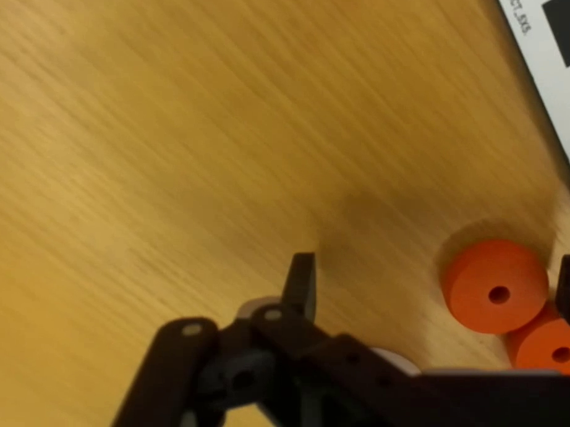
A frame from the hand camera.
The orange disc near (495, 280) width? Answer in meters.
roughly 0.036 m
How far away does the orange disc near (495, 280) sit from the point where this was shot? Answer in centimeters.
roughly 15.9 cm
